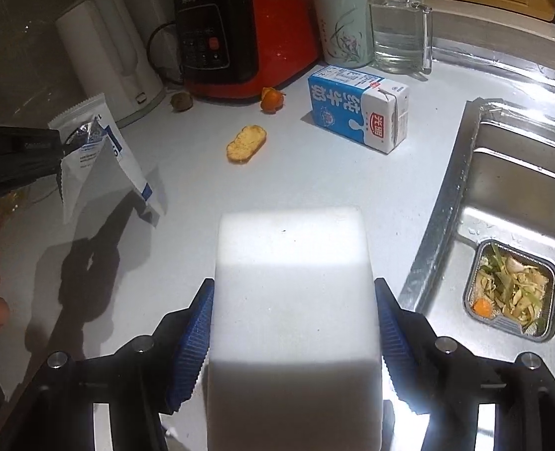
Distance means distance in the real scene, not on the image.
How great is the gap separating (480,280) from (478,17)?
0.406 metres

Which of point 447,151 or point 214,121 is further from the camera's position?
point 214,121

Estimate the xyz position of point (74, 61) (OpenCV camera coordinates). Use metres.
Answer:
(-0.367, -0.283, 0.400)

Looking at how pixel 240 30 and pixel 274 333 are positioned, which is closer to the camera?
pixel 274 333

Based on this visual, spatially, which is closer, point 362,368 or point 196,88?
point 362,368

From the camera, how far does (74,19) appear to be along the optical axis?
32.7 centimetres

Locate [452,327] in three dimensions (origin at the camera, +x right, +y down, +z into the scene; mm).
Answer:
(233, 141, 350)

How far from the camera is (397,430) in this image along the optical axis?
14.8 cm

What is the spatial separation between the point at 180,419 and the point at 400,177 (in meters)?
0.277

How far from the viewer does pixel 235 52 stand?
0.362m

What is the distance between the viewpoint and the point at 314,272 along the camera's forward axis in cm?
11.2

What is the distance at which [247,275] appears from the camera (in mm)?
115

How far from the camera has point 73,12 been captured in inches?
12.51

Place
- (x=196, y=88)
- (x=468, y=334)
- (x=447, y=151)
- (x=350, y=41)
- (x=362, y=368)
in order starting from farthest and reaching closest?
(x=196, y=88) → (x=350, y=41) → (x=468, y=334) → (x=447, y=151) → (x=362, y=368)

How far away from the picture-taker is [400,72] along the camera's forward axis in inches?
15.45

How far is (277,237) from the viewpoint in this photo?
4.80 inches

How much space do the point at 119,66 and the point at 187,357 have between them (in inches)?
20.16

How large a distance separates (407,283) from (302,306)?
0.135 metres

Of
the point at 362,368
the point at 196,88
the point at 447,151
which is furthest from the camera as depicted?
the point at 196,88

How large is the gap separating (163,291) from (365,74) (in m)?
0.289

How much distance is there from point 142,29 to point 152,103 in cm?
15.2

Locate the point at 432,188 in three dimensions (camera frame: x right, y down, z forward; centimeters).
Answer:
(14.2, -3.2, 25.4)

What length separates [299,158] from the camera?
0.319 metres
